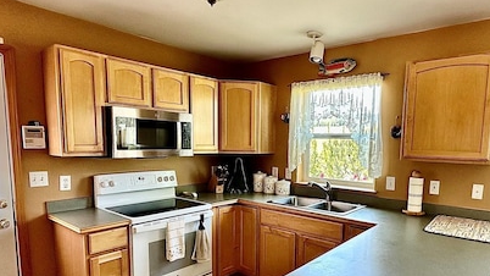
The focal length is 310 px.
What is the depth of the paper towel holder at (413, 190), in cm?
259.4
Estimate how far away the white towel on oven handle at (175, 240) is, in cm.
253.3
